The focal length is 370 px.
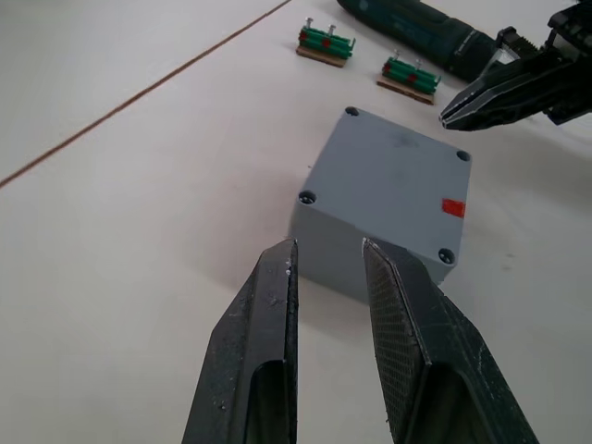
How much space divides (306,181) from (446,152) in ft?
0.262

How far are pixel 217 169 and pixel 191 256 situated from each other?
0.062 metres

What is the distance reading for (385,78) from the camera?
30.5cm

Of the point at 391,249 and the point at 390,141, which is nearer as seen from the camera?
the point at 391,249

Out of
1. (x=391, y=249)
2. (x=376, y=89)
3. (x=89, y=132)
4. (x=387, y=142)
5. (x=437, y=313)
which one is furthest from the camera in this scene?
(x=376, y=89)

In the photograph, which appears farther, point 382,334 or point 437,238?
point 437,238

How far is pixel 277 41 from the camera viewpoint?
1.033ft

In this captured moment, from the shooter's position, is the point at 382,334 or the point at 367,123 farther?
the point at 367,123

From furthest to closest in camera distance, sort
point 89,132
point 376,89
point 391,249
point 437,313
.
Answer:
point 376,89 → point 89,132 → point 391,249 → point 437,313

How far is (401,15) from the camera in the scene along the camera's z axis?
32.4 centimetres

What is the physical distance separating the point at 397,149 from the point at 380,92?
5.38 inches

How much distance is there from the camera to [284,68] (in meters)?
0.294

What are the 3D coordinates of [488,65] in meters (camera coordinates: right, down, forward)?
(0.166, -0.133, 0.307)

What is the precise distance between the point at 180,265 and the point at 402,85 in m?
0.233

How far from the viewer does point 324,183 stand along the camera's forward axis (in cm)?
15.8

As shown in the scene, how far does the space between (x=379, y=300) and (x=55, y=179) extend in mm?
196

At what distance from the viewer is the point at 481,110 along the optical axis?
0.222 m

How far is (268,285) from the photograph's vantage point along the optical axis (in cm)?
7.2

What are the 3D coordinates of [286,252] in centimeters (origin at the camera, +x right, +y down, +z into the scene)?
(-0.2, 0.7, 8.5)

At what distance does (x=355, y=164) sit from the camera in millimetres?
169

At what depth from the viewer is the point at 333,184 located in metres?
0.159

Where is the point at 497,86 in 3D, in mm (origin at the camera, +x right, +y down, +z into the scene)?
(123, -82, 219)

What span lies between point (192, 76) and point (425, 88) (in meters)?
0.185
